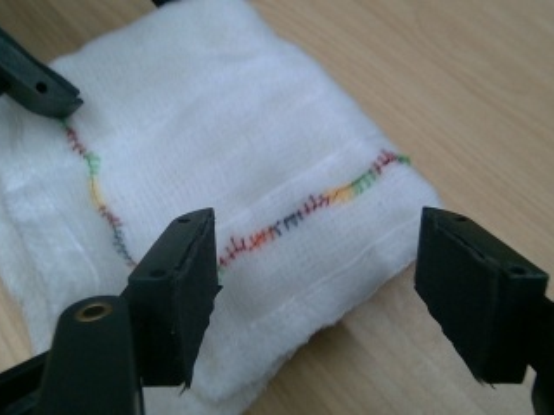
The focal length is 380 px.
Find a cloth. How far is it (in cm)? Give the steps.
Pixel: (215, 125)
Edges: (28, 324), (317, 66)
Size in the image = √((317 − 28)² + (324 − 66)²) = 387 px
Actual size ≈ 13.0 cm
Distance from the camera = focal length × actual size / size in the image = 380 × 13.0 / 387 = 12.8 cm
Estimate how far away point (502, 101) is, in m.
0.190
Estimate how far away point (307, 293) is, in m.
0.110
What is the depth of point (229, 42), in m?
0.140
